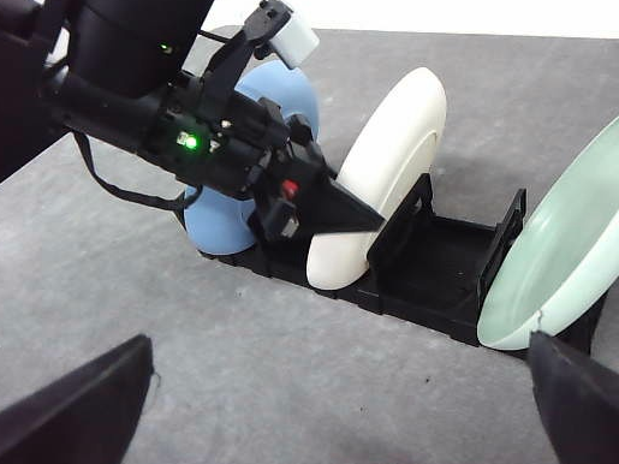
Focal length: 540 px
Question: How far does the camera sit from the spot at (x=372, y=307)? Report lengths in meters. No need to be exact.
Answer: 0.48 m

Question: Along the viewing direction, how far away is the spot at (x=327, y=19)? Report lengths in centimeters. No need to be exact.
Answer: 92 cm

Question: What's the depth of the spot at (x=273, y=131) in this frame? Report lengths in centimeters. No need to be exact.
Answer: 35 cm

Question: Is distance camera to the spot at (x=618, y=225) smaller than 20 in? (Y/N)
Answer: Y

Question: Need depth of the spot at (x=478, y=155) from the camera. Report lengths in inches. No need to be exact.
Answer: 23 in

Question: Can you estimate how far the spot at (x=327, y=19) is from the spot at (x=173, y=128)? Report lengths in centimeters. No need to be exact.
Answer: 67 cm

